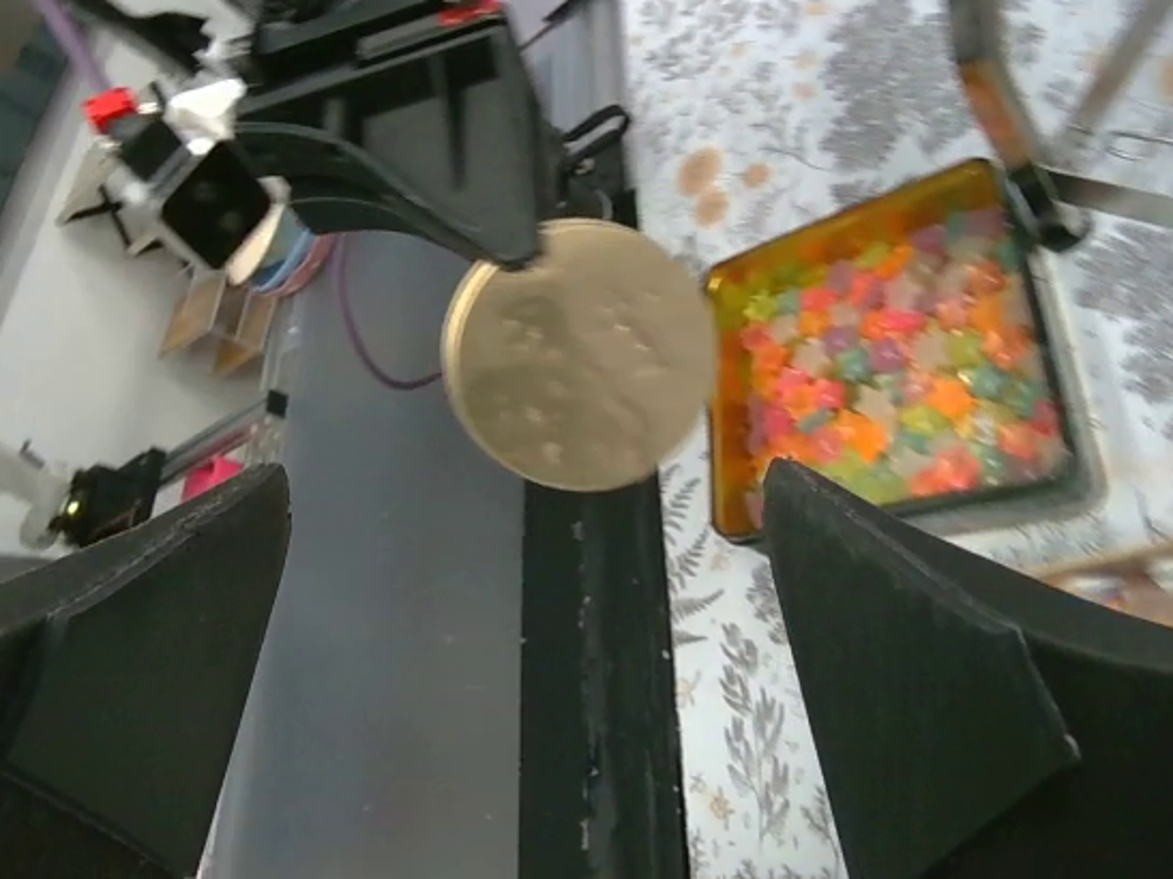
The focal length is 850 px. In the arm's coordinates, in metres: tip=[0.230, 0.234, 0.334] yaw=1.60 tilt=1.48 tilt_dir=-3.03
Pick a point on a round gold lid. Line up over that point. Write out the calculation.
Round gold lid: at (580, 354)
Spot straight below the gripper: (1049, 728)
Error right in the image ≈ -0.040 m
Error up in the image ≈ 0.078 m
Image right, in the arm's axes = (cos(yaw), sin(yaw)) = (cos(1.60), sin(1.60)) = (-0.029, 1.000)
Image up, in the arm's axes = (-sin(yaw), cos(yaw)) = (-1.000, -0.029)
Move = error right × image right + error up × image up = -0.040 × (-0.029, 1.000) + 0.078 × (-1.000, -0.029) = (-0.077, -0.042) m
New position = tip + move = (0.230, 0.234) + (-0.077, -0.042) = (0.153, 0.192) m
Length of the move = √((-0.077)² + (-0.042)²) = 0.088 m
Already lined up (within 0.02 m)? 0.088 ≥ 0.02, so no
